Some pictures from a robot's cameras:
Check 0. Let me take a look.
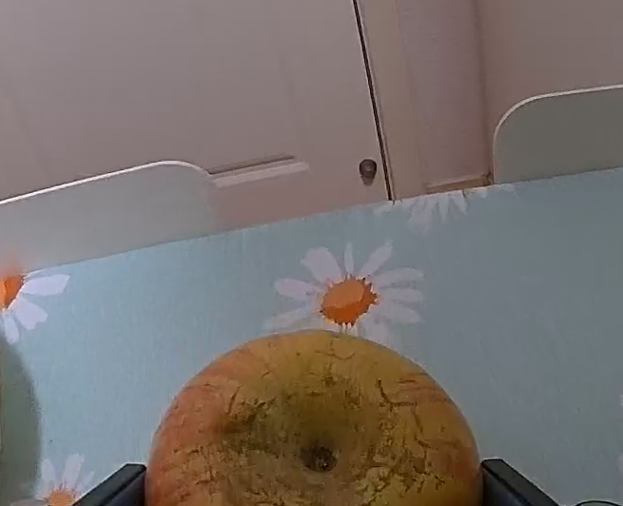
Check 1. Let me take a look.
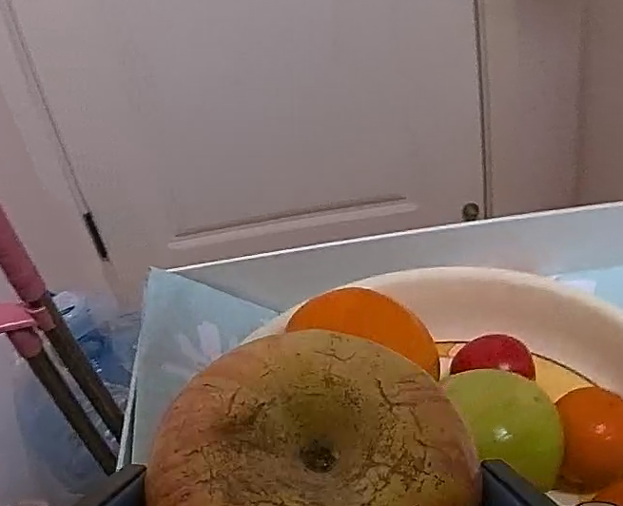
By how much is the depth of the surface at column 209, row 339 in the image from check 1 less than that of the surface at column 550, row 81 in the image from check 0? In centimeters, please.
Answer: 48 centimetres
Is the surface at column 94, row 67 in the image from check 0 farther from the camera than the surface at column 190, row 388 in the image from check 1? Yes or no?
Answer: yes
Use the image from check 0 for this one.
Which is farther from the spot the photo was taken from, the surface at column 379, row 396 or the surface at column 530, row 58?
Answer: the surface at column 530, row 58
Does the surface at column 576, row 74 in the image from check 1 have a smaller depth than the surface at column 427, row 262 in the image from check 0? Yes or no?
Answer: no
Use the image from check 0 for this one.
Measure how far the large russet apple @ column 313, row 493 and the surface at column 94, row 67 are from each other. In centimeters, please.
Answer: 115 centimetres
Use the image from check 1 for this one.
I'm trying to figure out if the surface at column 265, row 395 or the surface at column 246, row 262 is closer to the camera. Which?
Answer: the surface at column 265, row 395
